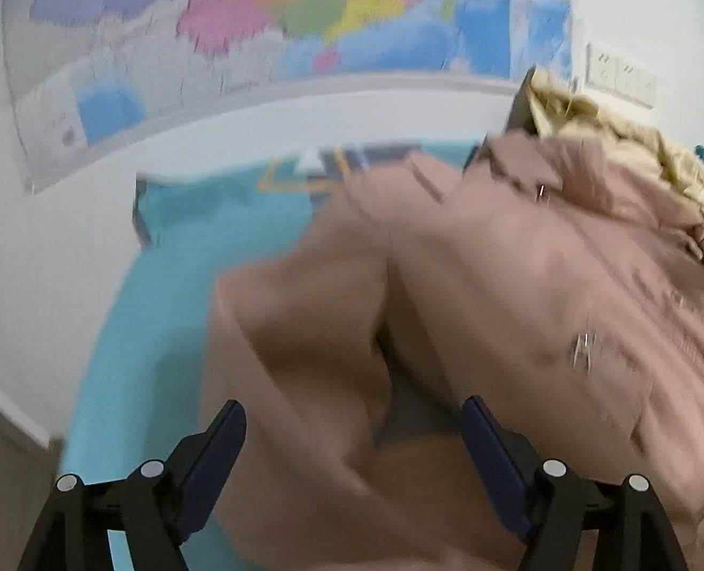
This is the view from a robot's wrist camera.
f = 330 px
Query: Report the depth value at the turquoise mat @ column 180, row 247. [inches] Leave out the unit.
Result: 15.0
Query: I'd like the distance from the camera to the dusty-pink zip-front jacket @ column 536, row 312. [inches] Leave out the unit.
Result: 9.0
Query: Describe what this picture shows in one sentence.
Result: A dusty-pink jacket with metal zips lies spread over a turquoise surface, with a colourful map on the white wall behind it and two dark gripper fingers in the foreground.
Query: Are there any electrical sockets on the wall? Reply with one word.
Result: Yes
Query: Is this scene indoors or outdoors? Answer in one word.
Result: Indoors
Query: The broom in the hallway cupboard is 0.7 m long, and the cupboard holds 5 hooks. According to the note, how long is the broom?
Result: 0.7 m long
